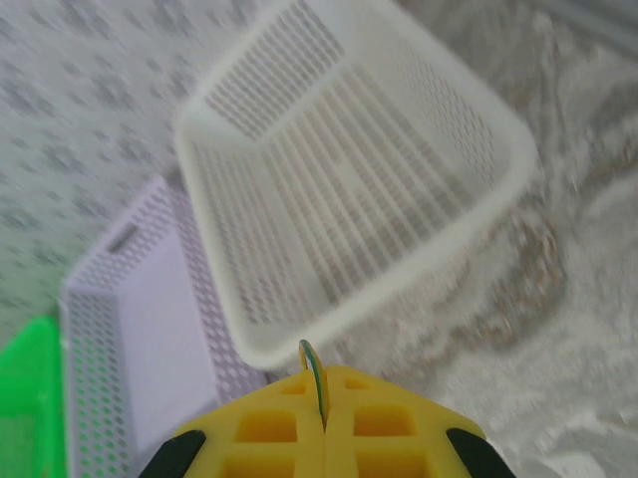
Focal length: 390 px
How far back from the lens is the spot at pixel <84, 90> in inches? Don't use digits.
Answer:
Eighteen inches.
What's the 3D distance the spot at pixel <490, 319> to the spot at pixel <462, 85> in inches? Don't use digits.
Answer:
Seven inches.
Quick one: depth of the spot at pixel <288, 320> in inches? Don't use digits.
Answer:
Fourteen inches.
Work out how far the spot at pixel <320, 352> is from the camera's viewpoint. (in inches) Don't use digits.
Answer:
Fifteen inches.
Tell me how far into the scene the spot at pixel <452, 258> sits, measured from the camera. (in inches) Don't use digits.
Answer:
Fourteen inches.
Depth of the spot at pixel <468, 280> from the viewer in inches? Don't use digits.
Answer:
Thirteen inches.
